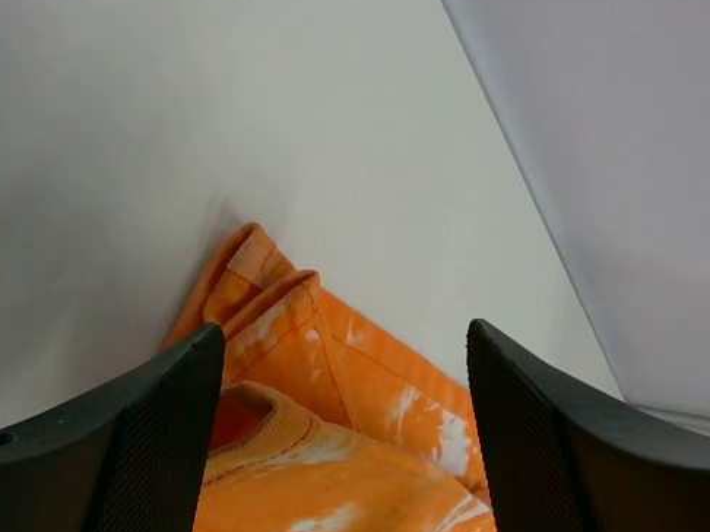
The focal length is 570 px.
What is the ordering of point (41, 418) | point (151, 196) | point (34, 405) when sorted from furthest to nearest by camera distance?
point (151, 196) > point (34, 405) > point (41, 418)

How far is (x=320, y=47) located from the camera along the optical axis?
0.776 ft

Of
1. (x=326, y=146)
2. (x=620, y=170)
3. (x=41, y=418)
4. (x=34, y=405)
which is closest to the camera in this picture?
(x=41, y=418)

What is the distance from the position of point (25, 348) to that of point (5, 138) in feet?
0.174

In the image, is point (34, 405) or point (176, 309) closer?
point (34, 405)

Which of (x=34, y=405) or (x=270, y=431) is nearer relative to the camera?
(x=34, y=405)

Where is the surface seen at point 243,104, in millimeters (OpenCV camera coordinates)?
(-40, -58, 203)

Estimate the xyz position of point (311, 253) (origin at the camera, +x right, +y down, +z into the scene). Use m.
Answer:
(-0.018, -0.005, 0.241)

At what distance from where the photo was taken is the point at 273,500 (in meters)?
0.201

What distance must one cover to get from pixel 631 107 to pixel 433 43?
0.172 m

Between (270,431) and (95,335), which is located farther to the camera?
(270,431)

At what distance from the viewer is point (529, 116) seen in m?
0.438

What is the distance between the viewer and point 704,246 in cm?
52.9

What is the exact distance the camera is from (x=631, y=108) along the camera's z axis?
0.402 meters

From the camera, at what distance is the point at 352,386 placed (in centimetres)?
25.8

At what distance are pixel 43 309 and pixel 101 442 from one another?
3.41 inches

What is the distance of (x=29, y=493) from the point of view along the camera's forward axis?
0.195ft

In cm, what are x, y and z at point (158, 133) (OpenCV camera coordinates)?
(-6.0, -4.1, 17.4)

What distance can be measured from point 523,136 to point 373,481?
12.76 inches

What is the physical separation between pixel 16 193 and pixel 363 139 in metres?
0.159

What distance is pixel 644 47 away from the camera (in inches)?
13.89

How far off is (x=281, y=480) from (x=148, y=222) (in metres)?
0.099

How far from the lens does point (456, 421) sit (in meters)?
0.354
